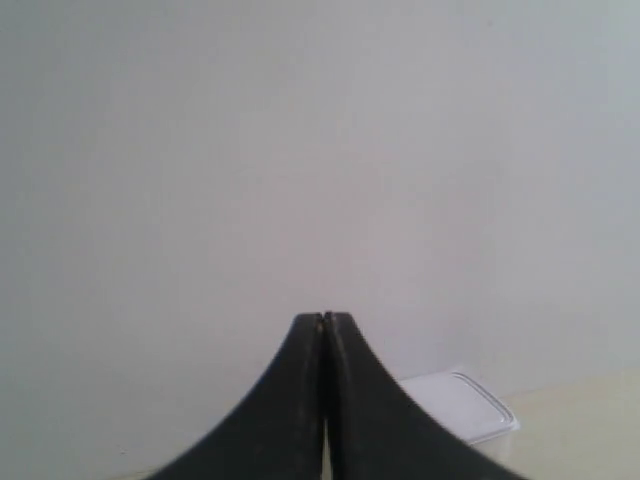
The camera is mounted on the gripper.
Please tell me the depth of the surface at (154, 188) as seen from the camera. 52.1 centimetres
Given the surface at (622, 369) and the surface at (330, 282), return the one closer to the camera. The surface at (330, 282)
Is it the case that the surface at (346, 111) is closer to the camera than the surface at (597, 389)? Yes
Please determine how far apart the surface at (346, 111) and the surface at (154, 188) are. 22.5 centimetres
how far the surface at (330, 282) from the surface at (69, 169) 31.6 centimetres
